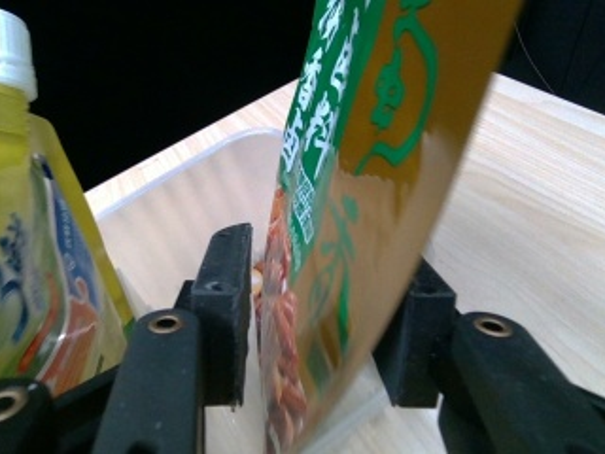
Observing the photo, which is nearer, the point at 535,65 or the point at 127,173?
the point at 127,173

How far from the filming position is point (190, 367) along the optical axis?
0.06m

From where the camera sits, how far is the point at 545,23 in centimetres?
112.1

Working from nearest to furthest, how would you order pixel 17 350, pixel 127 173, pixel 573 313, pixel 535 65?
pixel 17 350, pixel 573 313, pixel 127 173, pixel 535 65

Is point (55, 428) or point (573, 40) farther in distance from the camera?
point (573, 40)

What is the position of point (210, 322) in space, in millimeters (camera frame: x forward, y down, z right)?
(74, 17, -17)

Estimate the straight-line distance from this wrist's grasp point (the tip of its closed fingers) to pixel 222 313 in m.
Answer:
0.04

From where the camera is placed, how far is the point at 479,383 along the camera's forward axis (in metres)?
0.06

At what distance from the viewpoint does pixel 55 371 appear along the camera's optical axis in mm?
123

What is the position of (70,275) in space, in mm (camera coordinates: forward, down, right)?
(143, 18, -85)

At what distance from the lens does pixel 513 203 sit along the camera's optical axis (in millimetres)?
284

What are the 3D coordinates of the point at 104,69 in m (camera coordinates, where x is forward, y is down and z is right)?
(0.707, -0.285, -0.356)

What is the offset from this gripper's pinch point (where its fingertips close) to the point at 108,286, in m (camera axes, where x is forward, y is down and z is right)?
(0.078, 0.022, -0.092)

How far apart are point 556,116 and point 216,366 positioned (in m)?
0.35

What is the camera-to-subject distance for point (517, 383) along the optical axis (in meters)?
0.06

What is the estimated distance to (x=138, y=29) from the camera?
70.7 centimetres

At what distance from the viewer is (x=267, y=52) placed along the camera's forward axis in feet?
2.92

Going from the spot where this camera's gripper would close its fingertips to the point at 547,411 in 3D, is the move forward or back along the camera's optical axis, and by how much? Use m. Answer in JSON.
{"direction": "back", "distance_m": 0.057}

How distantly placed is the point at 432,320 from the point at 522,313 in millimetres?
187

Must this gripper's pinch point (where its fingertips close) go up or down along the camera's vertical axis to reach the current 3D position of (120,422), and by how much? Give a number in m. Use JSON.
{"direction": "down", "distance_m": 0.017}

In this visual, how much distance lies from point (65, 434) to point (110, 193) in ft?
1.11

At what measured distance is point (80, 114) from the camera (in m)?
0.73

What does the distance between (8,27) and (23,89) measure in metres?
0.02

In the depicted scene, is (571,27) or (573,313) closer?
(573,313)

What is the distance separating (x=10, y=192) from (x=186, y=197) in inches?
4.91

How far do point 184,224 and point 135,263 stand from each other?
3.6 cm

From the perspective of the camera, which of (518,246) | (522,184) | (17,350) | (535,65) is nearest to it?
(17,350)
